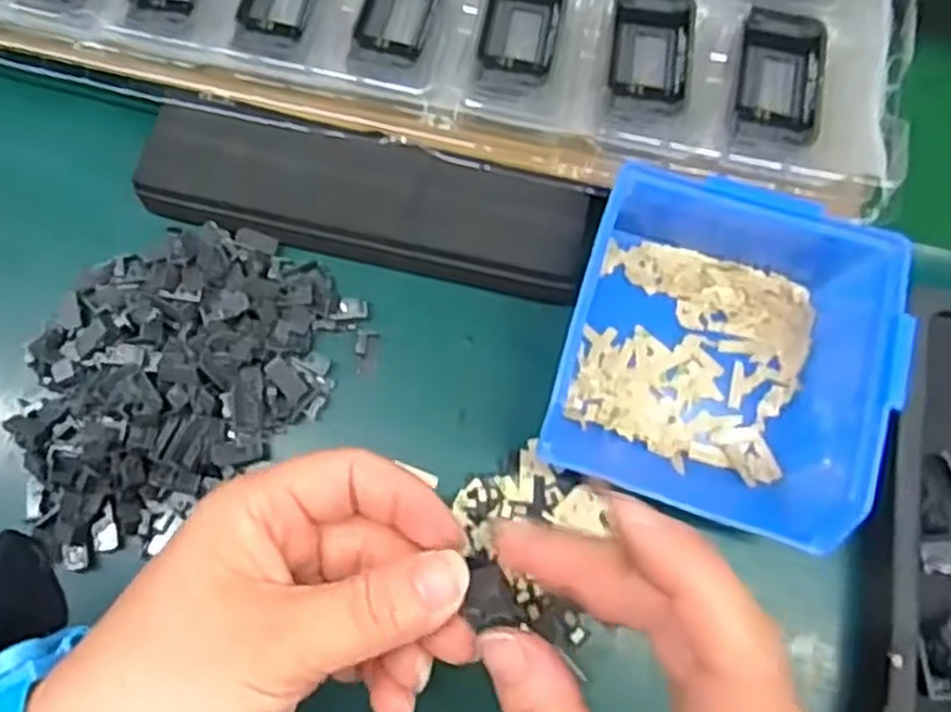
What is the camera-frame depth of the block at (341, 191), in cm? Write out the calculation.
Opposite edges: (141, 150), (590, 250)
Physical size across the view ≈ 22.7 cm
Apparent size = √((590 − 141)² + (250 − 150)²) = 460 px
Focal length ≈ 820 px
Depth = focal length × physical size ÷ apparent size = 820 × 22.7 ÷ 460 = 40.5 cm
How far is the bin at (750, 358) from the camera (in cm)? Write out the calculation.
Opposite edges: (577, 299), (905, 403)
Physical size across the view ≈ 15.2 cm
Apparent size = √((905 − 577)² + (403 − 299)²) = 344 px
Depth = focal length × physical size ÷ apparent size = 820 × 15.2 ÷ 344 = 36.2 cm
